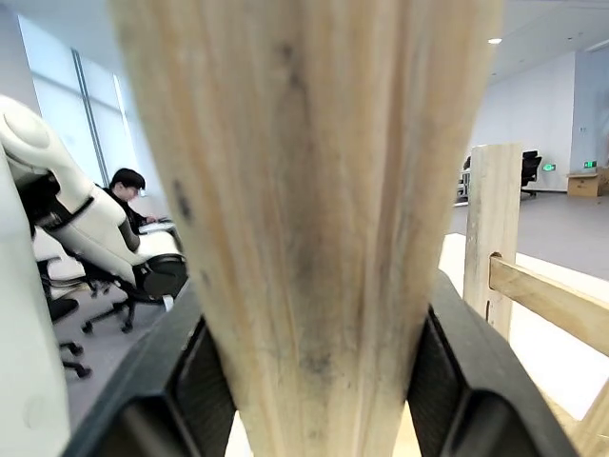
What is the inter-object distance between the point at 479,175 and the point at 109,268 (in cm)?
40.5

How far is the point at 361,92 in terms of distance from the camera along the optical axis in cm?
4.2

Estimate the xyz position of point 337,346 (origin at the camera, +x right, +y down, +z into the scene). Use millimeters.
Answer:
(4, 22, 61)

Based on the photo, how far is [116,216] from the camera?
34.6 cm

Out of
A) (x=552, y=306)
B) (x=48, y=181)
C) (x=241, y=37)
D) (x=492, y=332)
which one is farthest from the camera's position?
(x=48, y=181)

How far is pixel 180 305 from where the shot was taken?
6.7 centimetres

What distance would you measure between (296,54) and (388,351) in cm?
5.8

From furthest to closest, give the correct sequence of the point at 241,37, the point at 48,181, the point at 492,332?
the point at 48,181 > the point at 492,332 > the point at 241,37

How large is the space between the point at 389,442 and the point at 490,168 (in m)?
0.210

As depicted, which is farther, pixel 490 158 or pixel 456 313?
pixel 490 158

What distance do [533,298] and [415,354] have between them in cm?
18.8

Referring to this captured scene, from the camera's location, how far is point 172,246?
39.5 cm

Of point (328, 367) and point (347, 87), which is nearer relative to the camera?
point (347, 87)

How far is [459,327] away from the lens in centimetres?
6.0

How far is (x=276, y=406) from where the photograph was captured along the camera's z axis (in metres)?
0.070

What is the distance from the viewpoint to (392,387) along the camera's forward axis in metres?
0.069

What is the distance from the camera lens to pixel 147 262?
367 mm

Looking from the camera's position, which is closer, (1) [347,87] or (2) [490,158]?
(1) [347,87]

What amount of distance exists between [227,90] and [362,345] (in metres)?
0.053

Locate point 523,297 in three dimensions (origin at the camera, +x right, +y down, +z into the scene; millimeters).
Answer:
(148, 40, 208)

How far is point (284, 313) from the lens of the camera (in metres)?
0.058

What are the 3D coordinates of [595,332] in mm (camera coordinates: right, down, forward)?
(160, 52, 164)
